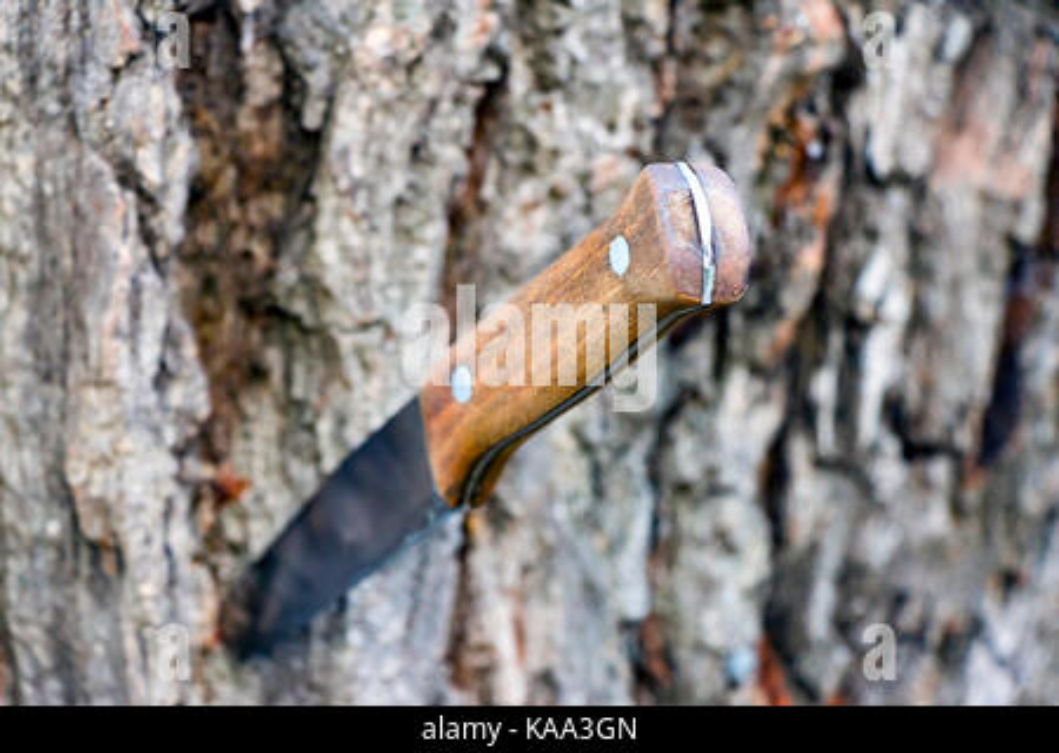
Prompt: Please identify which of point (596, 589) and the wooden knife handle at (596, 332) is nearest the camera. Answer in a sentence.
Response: In this photo, of point (596, 589) and the wooden knife handle at (596, 332), the one closer to the camera is the wooden knife handle at (596, 332).

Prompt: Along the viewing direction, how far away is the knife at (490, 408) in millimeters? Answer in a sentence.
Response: The camera sees the knife at (490, 408) at a depth of 352 millimetres.

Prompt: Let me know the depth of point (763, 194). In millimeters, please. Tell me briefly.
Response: Measured from the camera, point (763, 194) is 481 millimetres away.

